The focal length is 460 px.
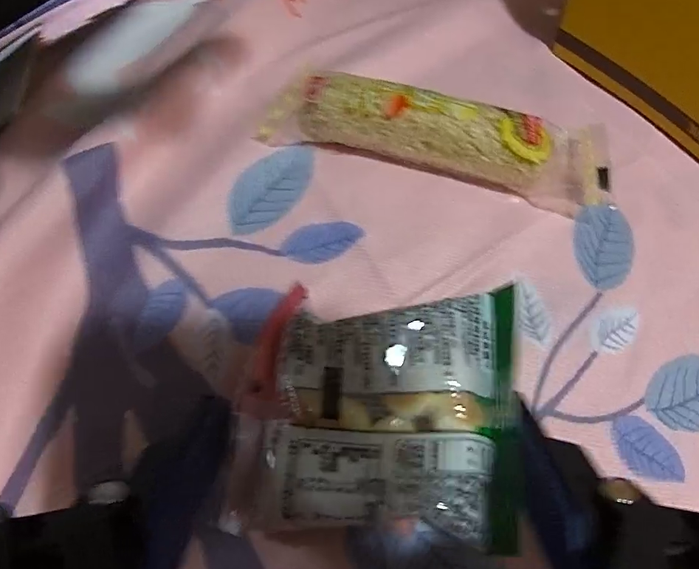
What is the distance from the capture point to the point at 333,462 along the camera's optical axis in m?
0.103

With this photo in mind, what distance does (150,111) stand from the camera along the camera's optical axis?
6.77 inches

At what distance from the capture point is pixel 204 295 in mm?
144

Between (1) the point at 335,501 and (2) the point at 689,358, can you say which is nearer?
(1) the point at 335,501

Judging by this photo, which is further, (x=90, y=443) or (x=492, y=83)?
(x=492, y=83)

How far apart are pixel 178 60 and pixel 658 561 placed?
0.248m

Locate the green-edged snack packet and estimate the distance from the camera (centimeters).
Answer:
(387, 414), 10.4 centimeters

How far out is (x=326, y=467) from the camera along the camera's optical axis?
10.3cm

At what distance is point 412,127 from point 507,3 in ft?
0.586

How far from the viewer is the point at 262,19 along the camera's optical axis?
0.217m

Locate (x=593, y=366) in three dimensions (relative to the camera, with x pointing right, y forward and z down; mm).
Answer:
(77, 127, 26)

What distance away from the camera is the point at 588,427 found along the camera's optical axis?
117 mm

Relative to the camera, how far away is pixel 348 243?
0.153m

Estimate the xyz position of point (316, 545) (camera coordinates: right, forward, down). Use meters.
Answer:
(-0.009, 0.105, 0.069)

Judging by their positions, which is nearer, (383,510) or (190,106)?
(383,510)

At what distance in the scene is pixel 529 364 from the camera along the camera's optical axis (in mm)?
129

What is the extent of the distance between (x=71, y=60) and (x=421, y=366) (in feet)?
0.932

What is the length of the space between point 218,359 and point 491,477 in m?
0.085
